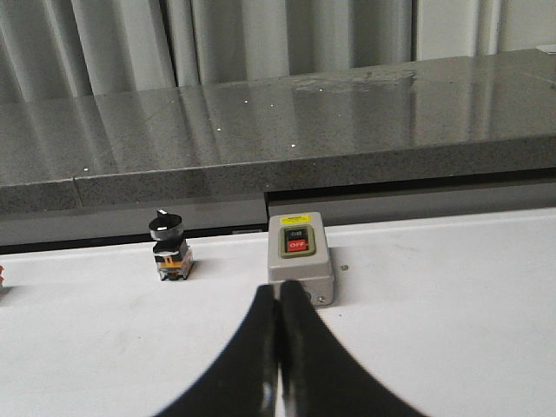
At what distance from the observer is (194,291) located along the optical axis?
44.2 centimetres

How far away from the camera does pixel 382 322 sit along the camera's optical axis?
0.371 meters

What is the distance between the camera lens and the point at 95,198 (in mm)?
521

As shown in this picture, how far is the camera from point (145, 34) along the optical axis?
1.029m

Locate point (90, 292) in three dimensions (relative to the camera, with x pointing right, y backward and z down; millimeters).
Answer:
(-197, -461, 100)

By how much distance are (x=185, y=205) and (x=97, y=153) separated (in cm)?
17.3

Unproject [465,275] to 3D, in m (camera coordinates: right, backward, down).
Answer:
(0.184, -0.416, 0.075)

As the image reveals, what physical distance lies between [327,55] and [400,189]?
2.257 feet

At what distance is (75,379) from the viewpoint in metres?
0.350

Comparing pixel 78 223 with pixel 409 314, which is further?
pixel 78 223

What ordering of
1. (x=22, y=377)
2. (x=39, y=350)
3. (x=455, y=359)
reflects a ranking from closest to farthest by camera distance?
(x=455, y=359) → (x=22, y=377) → (x=39, y=350)

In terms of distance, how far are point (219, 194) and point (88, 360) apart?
0.225m

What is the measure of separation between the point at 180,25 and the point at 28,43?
398 mm

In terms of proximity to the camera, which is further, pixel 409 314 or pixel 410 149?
pixel 410 149

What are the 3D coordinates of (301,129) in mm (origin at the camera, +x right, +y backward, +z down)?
(38, -611, -98)

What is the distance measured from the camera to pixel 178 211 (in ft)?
1.762

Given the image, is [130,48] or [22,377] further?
[130,48]

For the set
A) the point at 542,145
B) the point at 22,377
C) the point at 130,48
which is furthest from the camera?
the point at 130,48

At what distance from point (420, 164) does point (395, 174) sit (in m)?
0.029

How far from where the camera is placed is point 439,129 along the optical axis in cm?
53.4

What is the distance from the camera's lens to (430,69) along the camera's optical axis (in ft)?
3.072

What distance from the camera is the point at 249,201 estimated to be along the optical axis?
1.744ft

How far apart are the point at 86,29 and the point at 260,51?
420 mm
